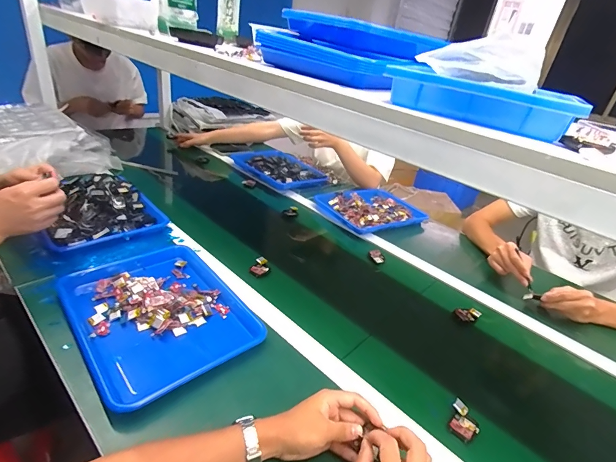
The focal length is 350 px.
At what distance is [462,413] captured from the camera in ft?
1.735

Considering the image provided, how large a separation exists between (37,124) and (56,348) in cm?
71.8

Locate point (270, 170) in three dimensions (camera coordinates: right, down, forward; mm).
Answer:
(-127, -207, 1203)

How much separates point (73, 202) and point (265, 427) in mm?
701

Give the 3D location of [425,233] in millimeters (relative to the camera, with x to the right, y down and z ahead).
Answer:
(355, 8, 1049)

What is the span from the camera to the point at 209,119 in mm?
1359

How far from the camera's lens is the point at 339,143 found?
116.0 cm

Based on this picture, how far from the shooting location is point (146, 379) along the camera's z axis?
507mm

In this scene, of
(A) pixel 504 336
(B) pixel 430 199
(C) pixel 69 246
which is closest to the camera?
(C) pixel 69 246

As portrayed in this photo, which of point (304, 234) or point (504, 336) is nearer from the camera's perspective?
point (504, 336)

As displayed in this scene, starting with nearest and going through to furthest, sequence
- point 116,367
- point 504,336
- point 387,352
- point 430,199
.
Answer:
point 116,367 → point 387,352 → point 504,336 → point 430,199

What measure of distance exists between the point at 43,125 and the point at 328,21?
0.860 meters

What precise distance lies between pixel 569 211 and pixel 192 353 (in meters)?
0.537

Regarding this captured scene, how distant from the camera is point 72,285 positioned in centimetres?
64.5

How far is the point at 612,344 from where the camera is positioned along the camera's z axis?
2.498ft

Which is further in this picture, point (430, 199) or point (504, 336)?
point (430, 199)

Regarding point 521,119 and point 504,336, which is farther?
point 504,336

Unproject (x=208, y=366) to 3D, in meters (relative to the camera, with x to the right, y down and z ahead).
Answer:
(-0.146, 0.200, 0.520)

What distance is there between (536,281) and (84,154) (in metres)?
1.426

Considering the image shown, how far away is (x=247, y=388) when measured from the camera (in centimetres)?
53.8

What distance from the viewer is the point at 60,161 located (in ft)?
3.210

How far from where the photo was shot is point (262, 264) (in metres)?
0.780

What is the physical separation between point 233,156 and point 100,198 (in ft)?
1.897
